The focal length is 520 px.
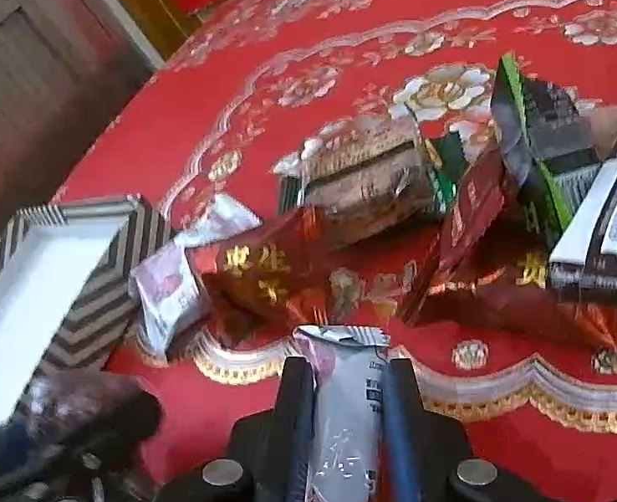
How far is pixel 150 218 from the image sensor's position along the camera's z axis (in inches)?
11.25

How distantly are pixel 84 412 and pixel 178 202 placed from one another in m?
0.200

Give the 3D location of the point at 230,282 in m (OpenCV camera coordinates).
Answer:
(-0.031, 0.012, 0.201)

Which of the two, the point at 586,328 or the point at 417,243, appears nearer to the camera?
the point at 586,328

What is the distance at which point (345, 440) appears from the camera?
11.5cm

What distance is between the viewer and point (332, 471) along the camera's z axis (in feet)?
0.364

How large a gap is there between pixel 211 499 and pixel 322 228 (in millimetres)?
133

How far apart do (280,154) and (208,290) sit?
129 millimetres

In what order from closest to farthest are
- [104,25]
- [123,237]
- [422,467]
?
[422,467] < [123,237] < [104,25]

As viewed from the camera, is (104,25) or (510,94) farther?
(104,25)

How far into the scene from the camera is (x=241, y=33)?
0.525 meters

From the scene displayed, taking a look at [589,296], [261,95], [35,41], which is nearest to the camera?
[589,296]

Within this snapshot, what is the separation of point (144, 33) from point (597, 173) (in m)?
0.826

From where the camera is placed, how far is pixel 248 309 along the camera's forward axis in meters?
0.209

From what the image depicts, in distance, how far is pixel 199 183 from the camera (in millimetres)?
339

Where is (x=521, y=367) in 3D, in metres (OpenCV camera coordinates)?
(0.068, 0.038, 0.153)

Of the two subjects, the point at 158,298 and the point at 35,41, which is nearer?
the point at 158,298

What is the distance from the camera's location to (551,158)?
12.7 centimetres

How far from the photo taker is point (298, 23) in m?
0.452

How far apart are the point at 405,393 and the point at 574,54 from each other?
0.732ft

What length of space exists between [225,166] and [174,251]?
9.2 centimetres

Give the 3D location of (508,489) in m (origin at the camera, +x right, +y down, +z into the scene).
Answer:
(0.031, 0.038, 0.070)

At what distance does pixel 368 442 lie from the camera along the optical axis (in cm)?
11.4
